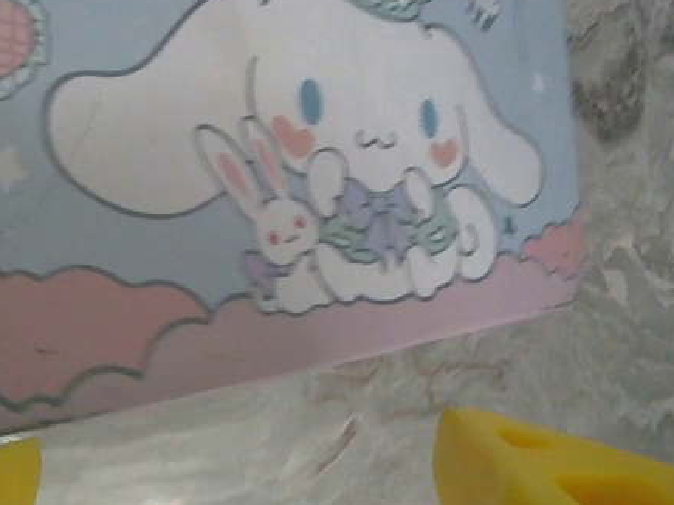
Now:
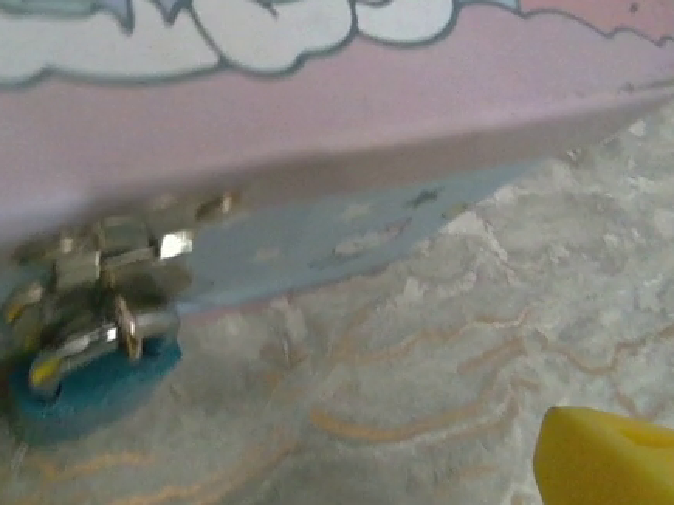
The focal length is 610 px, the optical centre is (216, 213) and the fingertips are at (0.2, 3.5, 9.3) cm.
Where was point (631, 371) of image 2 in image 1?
[441, 379]
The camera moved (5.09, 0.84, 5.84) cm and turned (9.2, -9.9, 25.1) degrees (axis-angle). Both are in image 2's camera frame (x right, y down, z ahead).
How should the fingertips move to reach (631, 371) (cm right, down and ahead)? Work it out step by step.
Same point in image 1: (441, 379)
Lens distortion: small
Without the rotation = (441, 379) rotated by (-9.2, 9.9, -25.1) degrees = (663, 353)
Disparity in x = 663 - 631 = 32 px
Pixels from centre = 663 - 216 = 447 px
Depth = (focal length * move right - pixels from centre * move ahead) / disparity = (610 * 5.09 - 447 * 5.84) / 32 = (3104.9 - 2610.48) / 32 = 494.42 / 32 = 15.5 cm
Right of the camera ≈ 10.7 cm
Down from the camera ≈ 4.1 cm
From the fingertips = (right, down, depth) - fingertips = (10.7, 4.1, 15.5) - (0.2, 3.5, 9.3) = (10.5, 0.6, 6.2) cm
Between the fingers? no
